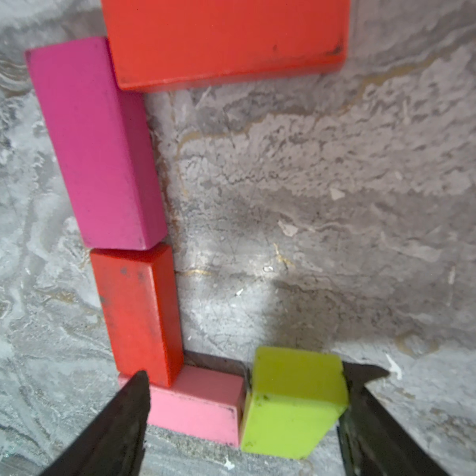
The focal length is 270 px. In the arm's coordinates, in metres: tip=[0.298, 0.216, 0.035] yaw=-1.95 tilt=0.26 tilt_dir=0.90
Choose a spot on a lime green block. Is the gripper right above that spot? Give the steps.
Lime green block: pixel (298, 400)
Where the gripper would land: (259, 339)
Offset right in the picture: about 0.017 m
Offset up in the picture: about 0.008 m (measured parallel to the ground, though from here the point appears below the landing spot)
Picture right, in the arm's axes = (cos(yaw), sin(yaw)) = (cos(-1.95), sin(-1.95)) = (-0.370, -0.929)
Picture up, in the arm's axes = (-sin(yaw), cos(yaw)) = (0.929, -0.370)
Move = offset right * picture right + offset up * picture up = 0.017 * (-0.370, -0.929) + 0.008 * (0.929, -0.370) = (0.001, -0.019) m
Goal = tip + move = (0.298, 0.216) + (0.001, -0.019) = (0.299, 0.197) m
Distance to move = sqrt(0.001^2 + (-0.019)^2) = 0.019 m
Lined up (within 0.02 m)? 0.019 < 0.02, so yes
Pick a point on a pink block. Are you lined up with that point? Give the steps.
Pink block: pixel (94, 116)
Where the gripper would land: (259, 339)
Offset right in the picture: about -0.048 m
Offset up in the picture: about 0.083 m
Picture right, in the arm's axes = (cos(yaw), sin(yaw)) = (cos(-1.95), sin(-1.95)) = (-0.370, -0.929)
Picture up, in the arm's axes = (-sin(yaw), cos(yaw)) = (0.929, -0.370)
Move = offset right * picture right + offset up * picture up = -0.048 * (-0.370, -0.929) + 0.083 * (0.929, -0.370) = (0.095, 0.014) m
Goal = tip + move = (0.298, 0.216) + (0.095, 0.014) = (0.393, 0.230) m
Distance to move = sqrt(0.095^2 + 0.014^2) = 0.096 m
Lined up (within 0.02 m)? 0.096 >= 0.02, so no
